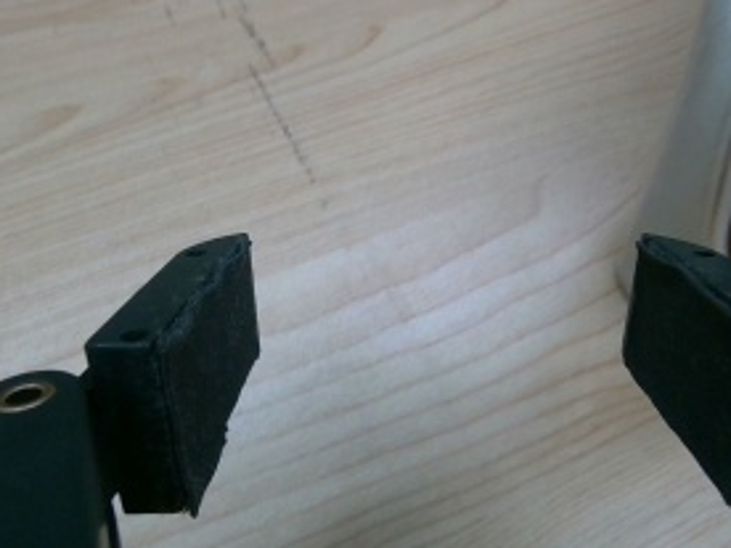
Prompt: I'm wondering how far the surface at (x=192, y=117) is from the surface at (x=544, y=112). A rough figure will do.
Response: 13 centimetres.

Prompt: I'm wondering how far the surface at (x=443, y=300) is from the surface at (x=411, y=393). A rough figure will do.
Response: 3 centimetres.

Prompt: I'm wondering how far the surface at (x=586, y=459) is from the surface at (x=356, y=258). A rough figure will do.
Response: 8 centimetres.

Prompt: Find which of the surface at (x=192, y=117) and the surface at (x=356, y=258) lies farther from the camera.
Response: The surface at (x=192, y=117).

